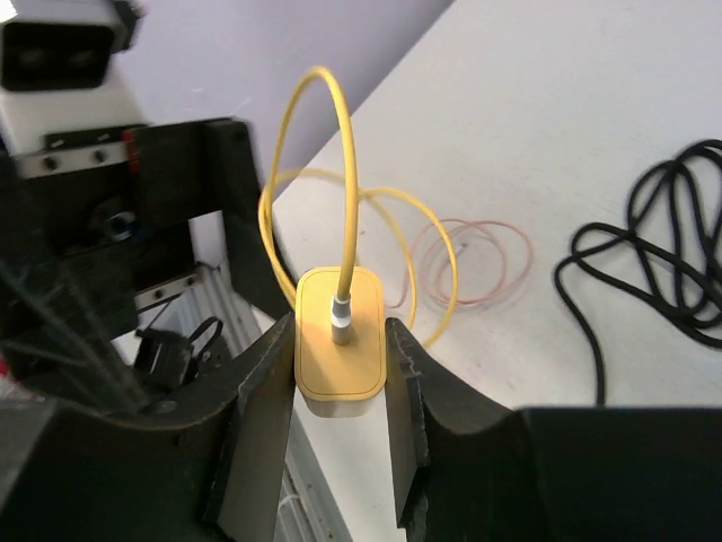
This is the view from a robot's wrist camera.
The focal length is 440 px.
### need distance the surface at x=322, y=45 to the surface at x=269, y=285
Approximately 25.4 inches

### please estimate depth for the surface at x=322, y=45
Approximately 29.3 inches

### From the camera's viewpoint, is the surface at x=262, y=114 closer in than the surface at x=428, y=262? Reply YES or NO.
NO

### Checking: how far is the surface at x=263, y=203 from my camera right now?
Approximately 9.4 inches

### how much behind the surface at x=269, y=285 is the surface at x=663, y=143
Approximately 6.9 inches

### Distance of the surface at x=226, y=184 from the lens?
Approximately 9.1 inches

